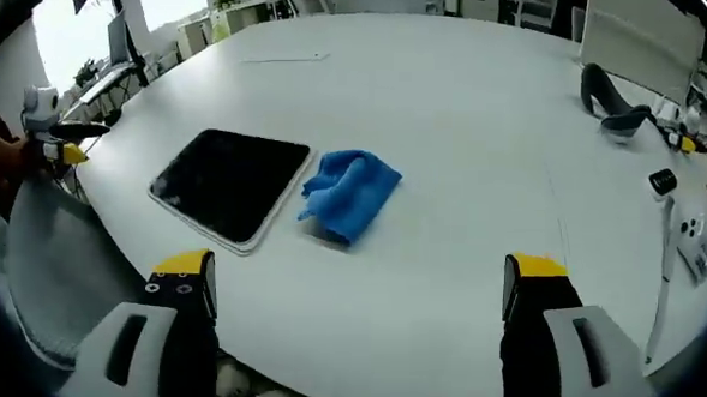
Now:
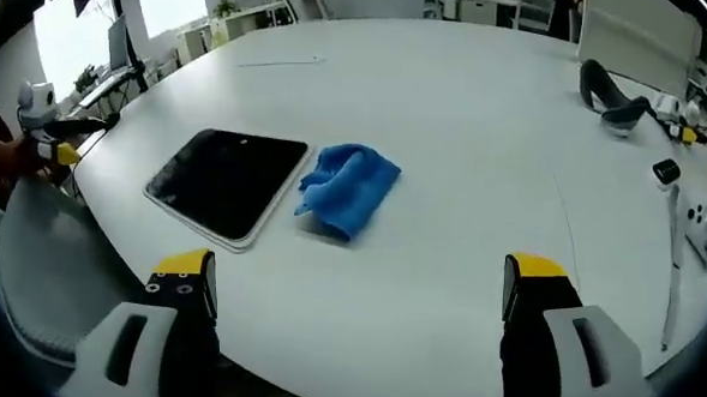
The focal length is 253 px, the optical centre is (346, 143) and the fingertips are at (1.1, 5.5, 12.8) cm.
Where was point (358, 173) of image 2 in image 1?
[359, 178]
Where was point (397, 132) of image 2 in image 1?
[398, 134]
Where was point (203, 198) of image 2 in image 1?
[207, 200]
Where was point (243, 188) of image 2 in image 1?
[246, 192]
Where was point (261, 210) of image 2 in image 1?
[264, 213]
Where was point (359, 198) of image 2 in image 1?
[360, 203]
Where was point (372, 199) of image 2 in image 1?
[373, 204]
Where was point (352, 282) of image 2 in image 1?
[354, 284]
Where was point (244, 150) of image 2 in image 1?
[247, 151]
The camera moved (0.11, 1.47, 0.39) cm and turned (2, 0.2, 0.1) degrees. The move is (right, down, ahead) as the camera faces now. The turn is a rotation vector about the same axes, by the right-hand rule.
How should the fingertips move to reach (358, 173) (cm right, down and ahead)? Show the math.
Same point in image 1: (359, 178)
Lens distortion: small
Without the rotation = (359, 178) rotated by (-2, -0.2, -0.1) degrees = (358, 187)
Shift in y = 187 - 173 = 14 px
Pixels from centre = 187 - 143 = 44 px
Depth = (focal length * move down - pixels from centre * move ahead) / shift = (253 * 1.47 - 44 * 0.39) / 14 = (371.91 - 17.16) / 14 = 354.75 / 14 = 25.3 cm
Right of the camera = (x - centre x) * depth / focal length = (358 - 346) * 25.3 / 253 = 1.2 cm
Down from the camera = (y - centre y) * depth / focal length = (173 - 143) * 25.3 / 253 = 3.0 cm
Offset = (right, down, depth) - fingertips = (1.2, 3.0, 25.3) - (1.1, 5.5, 12.8) = (0.1, -2.5, 12.5) cm
Between the fingers? no
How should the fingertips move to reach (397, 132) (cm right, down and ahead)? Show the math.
Same point in image 1: (398, 134)
Lens distortion: small
Without the rotation = (398, 134) rotated by (-2, -0.2, -0.1) degrees = (397, 143)
Shift in y = 143 - 132 = 11 px
Pixels from centre = 143 - 143 = 0 px
Depth = (focal length * move down - pixels from centre * move ahead) / shift = (253 * 1.47 - 0 * 0.39) / 11 = (371.91 - 0) / 11 = 371.91 / 11 = 33.8 cm
Right of the camera ≈ 7.0 cm
Down from the camera ≈ -1.5 cm
Offset = (right, down, depth) - fingertips = (7.0, -1.5, 33.8) - (1.1, 5.5, 12.8) = (5.9, -7.0, 21.0) cm
Between the fingers? no
